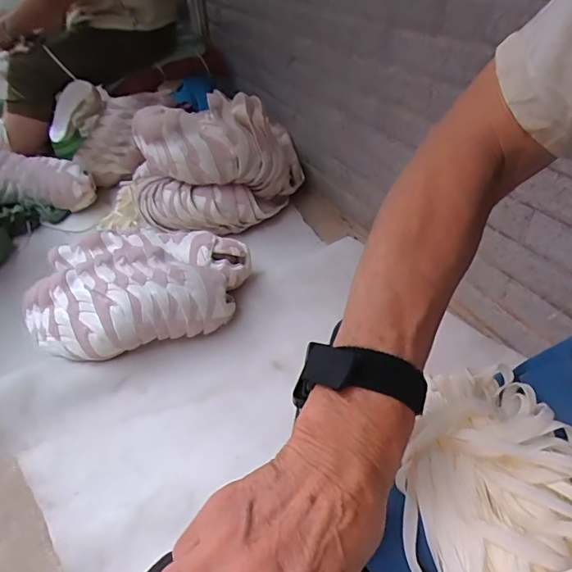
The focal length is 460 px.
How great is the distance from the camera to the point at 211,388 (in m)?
0.840

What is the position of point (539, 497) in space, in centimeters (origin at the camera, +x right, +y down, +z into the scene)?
(14.2, 11.8, 25.5)

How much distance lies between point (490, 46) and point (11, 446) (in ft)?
3.305

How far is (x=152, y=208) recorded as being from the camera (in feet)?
3.963

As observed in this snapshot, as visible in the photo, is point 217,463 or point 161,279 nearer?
point 217,463

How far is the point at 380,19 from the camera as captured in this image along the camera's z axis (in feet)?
2.556

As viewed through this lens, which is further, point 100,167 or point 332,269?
point 100,167

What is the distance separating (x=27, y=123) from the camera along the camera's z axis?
1449 millimetres

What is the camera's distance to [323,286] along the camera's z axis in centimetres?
100.6

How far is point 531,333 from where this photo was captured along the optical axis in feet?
2.556

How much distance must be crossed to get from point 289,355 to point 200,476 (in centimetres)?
27.6

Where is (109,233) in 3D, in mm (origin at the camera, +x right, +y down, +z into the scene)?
(-392, -115, 1013)

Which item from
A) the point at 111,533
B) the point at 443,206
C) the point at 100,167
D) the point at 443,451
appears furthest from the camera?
the point at 100,167

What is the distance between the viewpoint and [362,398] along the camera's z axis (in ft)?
0.743

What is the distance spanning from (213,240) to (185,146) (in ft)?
0.916

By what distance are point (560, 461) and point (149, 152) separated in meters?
1.142

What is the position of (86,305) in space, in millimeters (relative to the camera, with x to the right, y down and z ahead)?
(-370, 36, 848)

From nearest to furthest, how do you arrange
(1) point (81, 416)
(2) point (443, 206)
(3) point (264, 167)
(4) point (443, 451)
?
(2) point (443, 206) → (4) point (443, 451) → (1) point (81, 416) → (3) point (264, 167)

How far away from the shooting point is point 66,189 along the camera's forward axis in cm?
131.9

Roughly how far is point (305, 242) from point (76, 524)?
0.749 metres

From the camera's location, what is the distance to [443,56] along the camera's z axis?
2.489 ft

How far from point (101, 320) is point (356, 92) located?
0.711 m

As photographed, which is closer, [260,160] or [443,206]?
[443,206]
